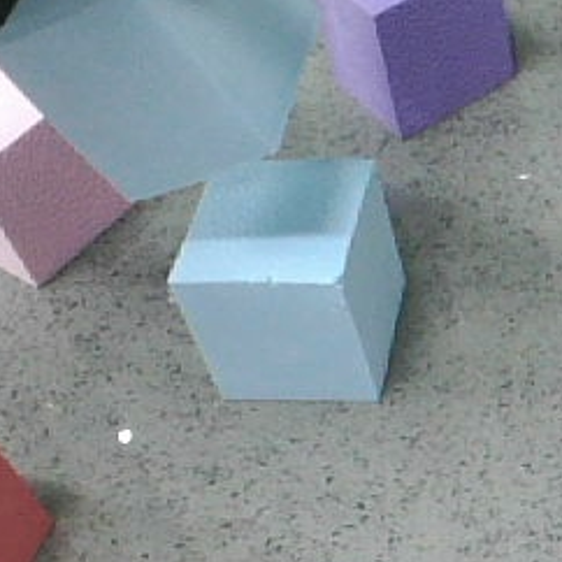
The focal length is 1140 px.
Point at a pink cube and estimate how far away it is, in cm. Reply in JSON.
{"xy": [5, 186], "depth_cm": 43.9}
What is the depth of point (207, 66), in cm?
30.8
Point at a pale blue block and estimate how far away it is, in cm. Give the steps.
Location: (284, 282)
Edge pixels: (286, 163), (286, 398)
Span in pixels = 398 - 163 = 235 px
Physical span ≈ 8.1 cm
Depth = focal length × physical span / span in pixels = 1140 × 8.1 / 235 = 39.3 cm
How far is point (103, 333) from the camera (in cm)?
45.1
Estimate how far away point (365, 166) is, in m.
0.390
